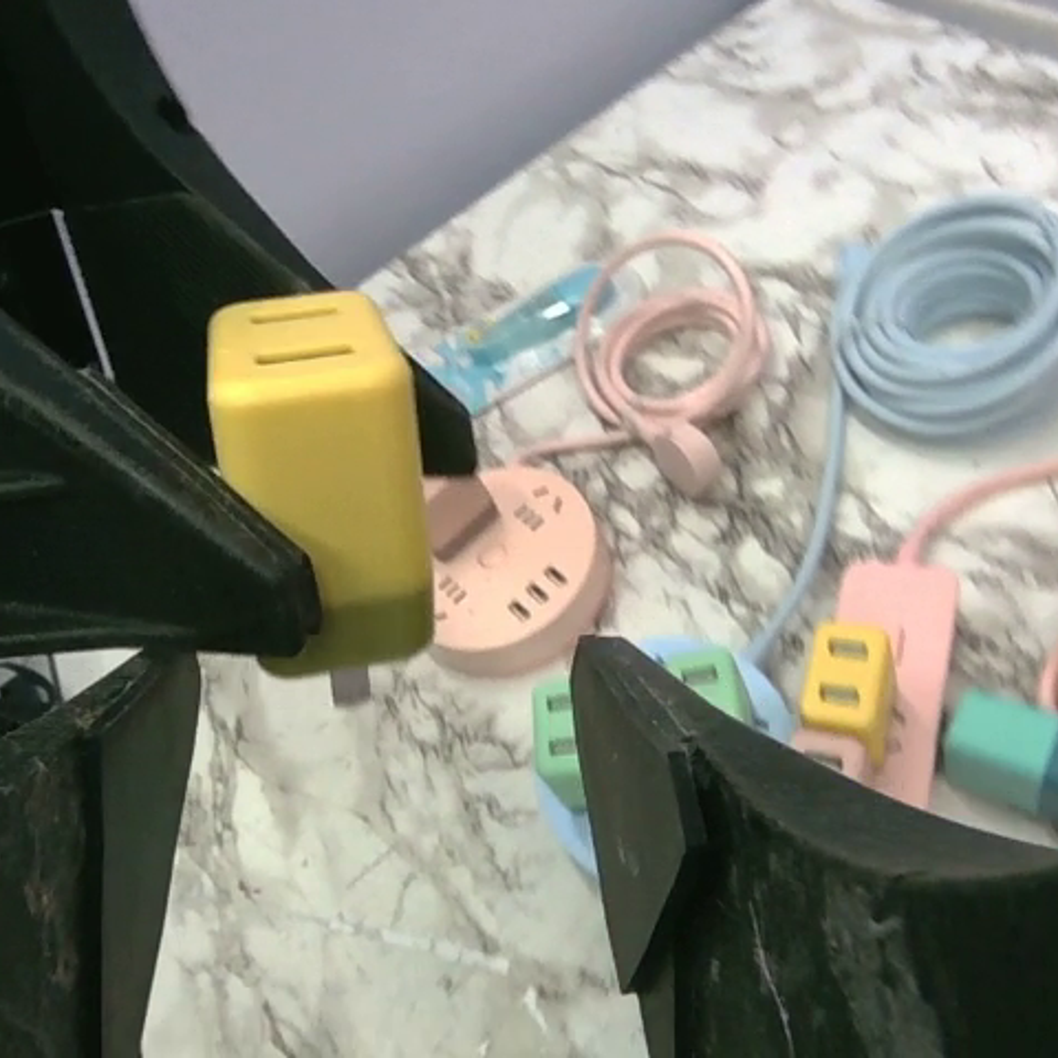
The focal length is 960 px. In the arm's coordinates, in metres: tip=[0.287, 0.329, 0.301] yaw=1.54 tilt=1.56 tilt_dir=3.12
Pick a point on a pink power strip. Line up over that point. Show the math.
Pink power strip: pixel (895, 596)
Where the gripper would land: (388, 653)
Gap right in the image ≈ 0.111 m
Gap up in the image ≈ 0.141 m
Image right, in the arm's axes = (cos(yaw), sin(yaw)) = (cos(1.54), sin(1.54)) = (0.031, 1.000)
Image up, in the arm's axes = (-sin(yaw), cos(yaw)) = (-1.000, 0.031)
Move = gap right × image right + gap up × image up = 0.111 × (0.031, 1.000) + 0.141 × (-1.000, 0.031) = (-0.138, 0.115) m
Target = tip + move = (0.287, 0.329) + (-0.138, 0.115) = (0.149, 0.444) m
Distance to move = √((-0.138)² + 0.115²) = 0.180 m
Lined up before moving (within 0.02 m)? 0.180 ≥ 0.02, so no
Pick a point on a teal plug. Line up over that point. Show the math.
Teal plug: pixel (1026, 759)
Where the gripper would land: (388, 653)
Gap right in the image ≈ 0.129 m
Gap up in the image ≈ 0.061 m (as if seen from straight overhead; perspective puts the point's pixel below the landing spot)
Image right, in the arm's axes = (cos(yaw), sin(yaw)) = (cos(1.54), sin(1.54)) = (0.031, 1.000)
Image up, in the arm's axes = (-sin(yaw), cos(yaw)) = (-1.000, 0.031)
Move = gap right × image right + gap up × image up = 0.129 × (0.031, 1.000) + 0.061 × (-1.000, 0.031) = (-0.057, 0.131) m
Target = tip + move = (0.287, 0.329) + (-0.057, 0.131) = (0.230, 0.460) m
Distance to move = √((-0.057)² + 0.131²) = 0.143 m
Lined up before moving (within 0.02 m)? 0.143 ≥ 0.02, so no
